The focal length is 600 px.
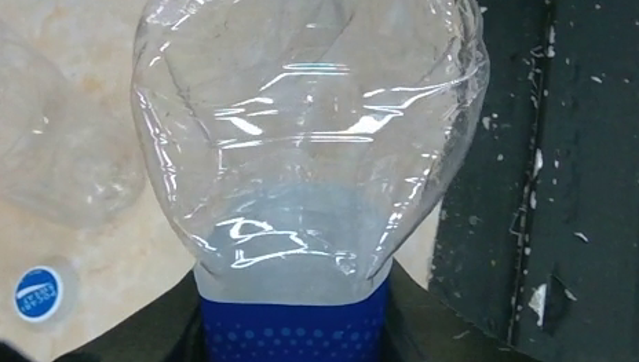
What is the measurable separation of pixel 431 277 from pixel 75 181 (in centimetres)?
17.6

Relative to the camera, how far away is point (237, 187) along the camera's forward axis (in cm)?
9.0

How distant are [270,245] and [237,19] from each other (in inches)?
1.39

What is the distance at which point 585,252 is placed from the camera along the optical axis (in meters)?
0.27

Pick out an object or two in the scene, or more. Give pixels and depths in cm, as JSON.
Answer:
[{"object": "loose blue cap", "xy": [37, 292], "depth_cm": 29.7}, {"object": "blue-label bottle", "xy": [307, 90], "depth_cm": 9.2}]

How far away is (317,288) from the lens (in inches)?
3.45

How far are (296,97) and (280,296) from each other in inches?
1.19

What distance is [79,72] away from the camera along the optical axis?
1.144 ft

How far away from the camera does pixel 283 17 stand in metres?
0.09

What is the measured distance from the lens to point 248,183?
3.56 inches

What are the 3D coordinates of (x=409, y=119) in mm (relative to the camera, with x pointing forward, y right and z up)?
(95, 14, 10)

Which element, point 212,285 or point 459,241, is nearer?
point 212,285

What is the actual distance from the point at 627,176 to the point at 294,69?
0.755 ft

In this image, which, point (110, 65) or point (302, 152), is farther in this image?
point (110, 65)

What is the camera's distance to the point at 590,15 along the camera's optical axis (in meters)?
0.30

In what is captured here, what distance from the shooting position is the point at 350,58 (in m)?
0.09

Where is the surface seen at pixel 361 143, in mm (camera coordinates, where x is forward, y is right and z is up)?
(93, 6, 6)

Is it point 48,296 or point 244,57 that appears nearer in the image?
point 244,57
